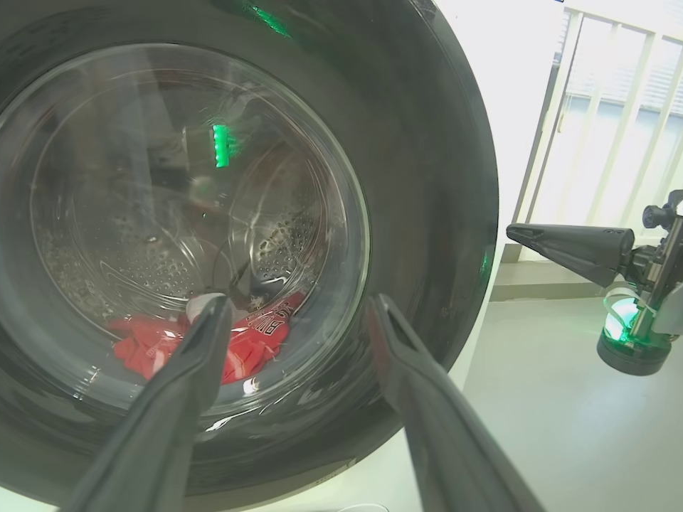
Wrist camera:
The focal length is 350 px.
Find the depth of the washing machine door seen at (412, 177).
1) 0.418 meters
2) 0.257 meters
2
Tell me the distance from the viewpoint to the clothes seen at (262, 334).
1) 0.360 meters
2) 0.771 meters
1
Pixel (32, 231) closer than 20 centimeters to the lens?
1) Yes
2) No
2
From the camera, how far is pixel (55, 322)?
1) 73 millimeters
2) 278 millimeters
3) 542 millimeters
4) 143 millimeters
2
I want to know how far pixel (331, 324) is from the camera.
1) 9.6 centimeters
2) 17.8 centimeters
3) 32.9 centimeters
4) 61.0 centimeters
3
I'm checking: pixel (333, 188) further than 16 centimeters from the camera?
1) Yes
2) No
1
